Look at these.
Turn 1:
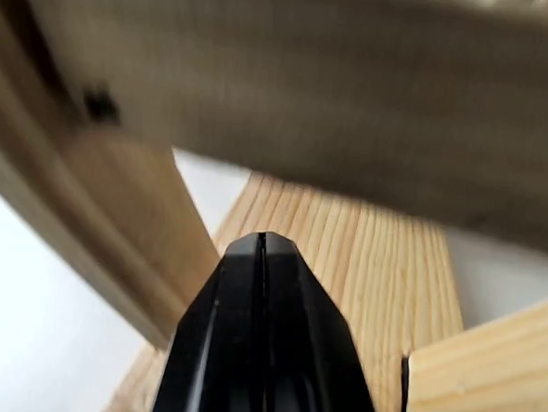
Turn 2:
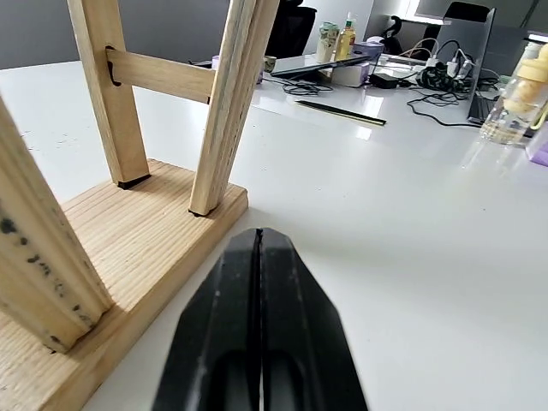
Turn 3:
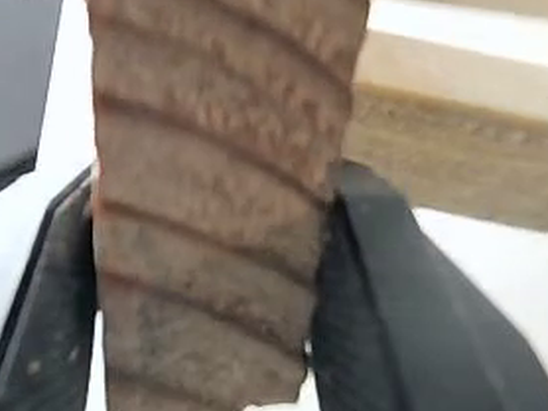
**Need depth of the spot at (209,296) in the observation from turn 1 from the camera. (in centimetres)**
About 6.7 centimetres from the camera.

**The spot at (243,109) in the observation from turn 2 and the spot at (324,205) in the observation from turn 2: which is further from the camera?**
Looks like the spot at (324,205) in the observation from turn 2.

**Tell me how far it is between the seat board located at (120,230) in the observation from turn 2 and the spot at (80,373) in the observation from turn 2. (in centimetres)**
approx 10.6 centimetres

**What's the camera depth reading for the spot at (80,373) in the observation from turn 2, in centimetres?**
13.2 centimetres or so.

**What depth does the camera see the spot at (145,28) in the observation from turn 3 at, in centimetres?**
Estimated at 6.7 centimetres.

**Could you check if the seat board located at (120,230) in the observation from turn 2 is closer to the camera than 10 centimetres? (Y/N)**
N.

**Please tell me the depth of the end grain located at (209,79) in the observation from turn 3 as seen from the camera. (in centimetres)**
Roughly 7.0 centimetres from the viewpoint.

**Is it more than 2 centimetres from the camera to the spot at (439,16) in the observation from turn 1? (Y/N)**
Y.

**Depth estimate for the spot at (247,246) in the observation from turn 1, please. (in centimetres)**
About 8.0 centimetres from the camera.

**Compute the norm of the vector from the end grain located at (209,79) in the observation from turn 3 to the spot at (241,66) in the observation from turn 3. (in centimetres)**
My estimate is 0.4 centimetres.

